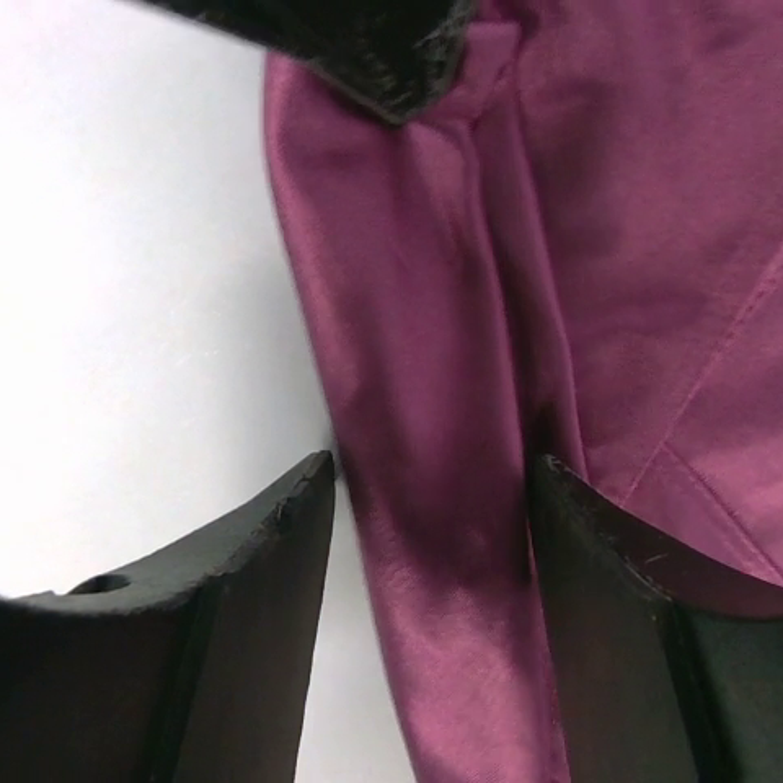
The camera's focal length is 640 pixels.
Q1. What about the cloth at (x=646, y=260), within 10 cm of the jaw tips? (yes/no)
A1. yes

